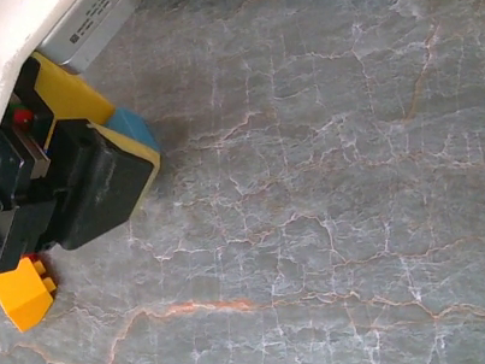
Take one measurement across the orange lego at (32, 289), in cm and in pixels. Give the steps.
Physical size ≈ 3.5 cm
Edges: (2, 307), (52, 278)
Size in pixels = √((52 − 2)² + (307 − 278)²) = 58 px
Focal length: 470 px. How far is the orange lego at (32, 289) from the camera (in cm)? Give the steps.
Depth = focal length × physical size ÷ size in pixels = 470 × 3.5 ÷ 58 = 28.4 cm
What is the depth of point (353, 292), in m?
0.201
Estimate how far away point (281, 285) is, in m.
0.221
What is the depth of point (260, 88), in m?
0.240
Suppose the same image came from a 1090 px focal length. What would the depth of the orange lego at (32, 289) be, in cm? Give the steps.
Depth = focal length × physical size ÷ size in pixels = 1090 × 3.5 ÷ 58 = 65.8 cm
